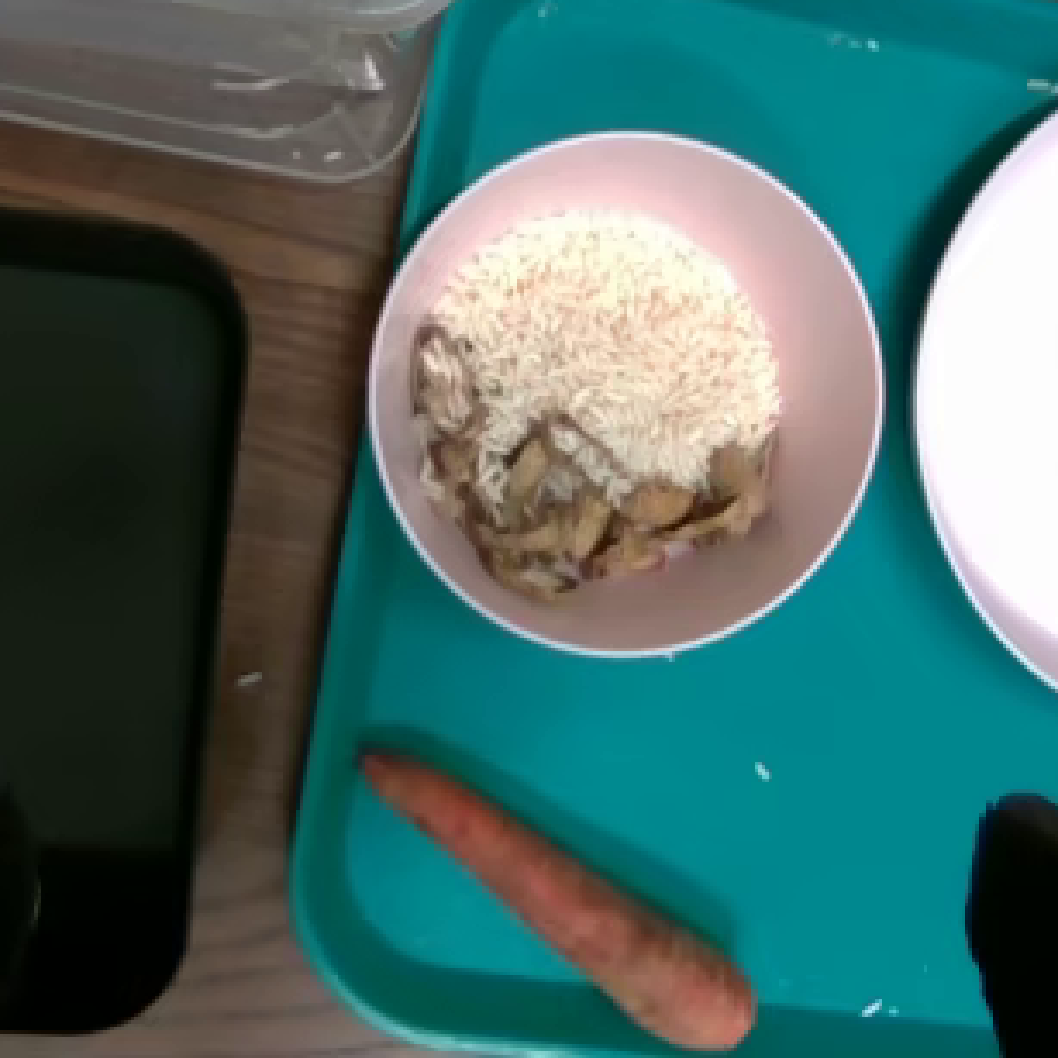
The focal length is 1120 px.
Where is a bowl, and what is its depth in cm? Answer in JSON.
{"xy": [666, 177], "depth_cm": 26.7}
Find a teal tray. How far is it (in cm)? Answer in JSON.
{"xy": [866, 70], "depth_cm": 30.9}
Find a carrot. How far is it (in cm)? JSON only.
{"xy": [653, 966], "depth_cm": 28.6}
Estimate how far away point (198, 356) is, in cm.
28.8
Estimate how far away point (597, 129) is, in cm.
30.0
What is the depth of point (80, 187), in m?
0.285
